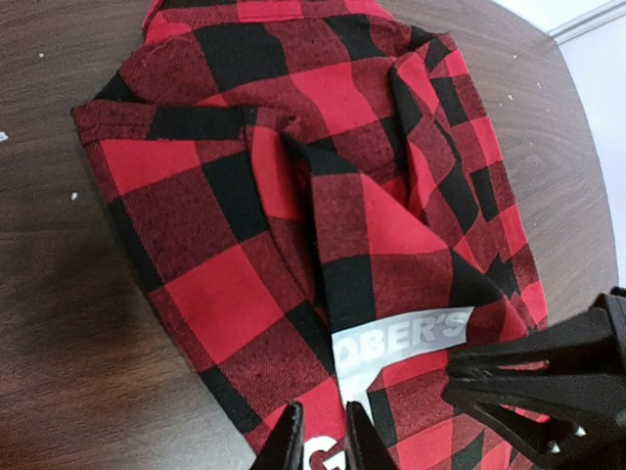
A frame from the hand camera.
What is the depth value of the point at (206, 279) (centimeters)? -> 12.5
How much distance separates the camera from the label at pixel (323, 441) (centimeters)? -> 14.6
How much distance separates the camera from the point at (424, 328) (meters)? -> 0.160
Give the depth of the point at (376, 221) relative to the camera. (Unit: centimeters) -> 13.4
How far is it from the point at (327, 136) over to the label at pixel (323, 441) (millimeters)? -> 151
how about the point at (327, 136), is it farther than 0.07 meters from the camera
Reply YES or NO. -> YES
